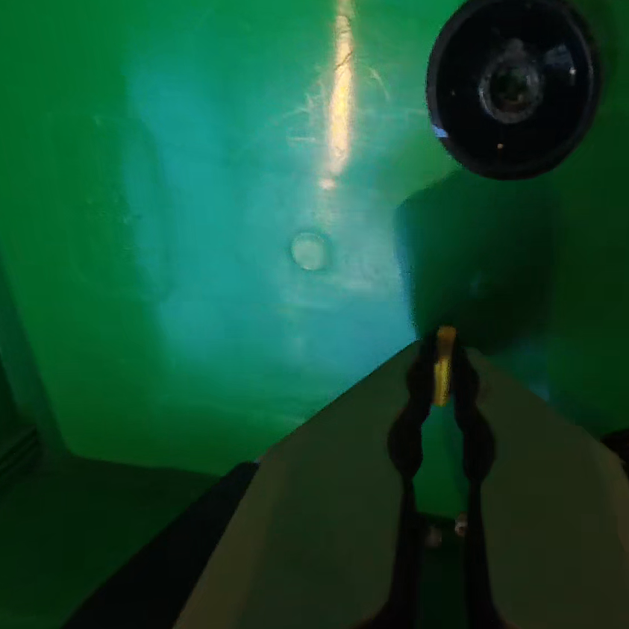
What's the camera depth reading for the spot at (x=170, y=4), in cm? Leave out the unit.
Answer:
13.4
Find the depth of the spot at (x=571, y=589). Measure in cm. Leave out the unit.
Answer:
6.5
Need depth of the spot at (x=204, y=190) from the camera. Measure in cm. Leave out the unit.
Answer:
15.0
What's nearer the camera in this picture, the spot at (x=477, y=133) or the spot at (x=275, y=439)?
Answer:
spot at (x=477, y=133)
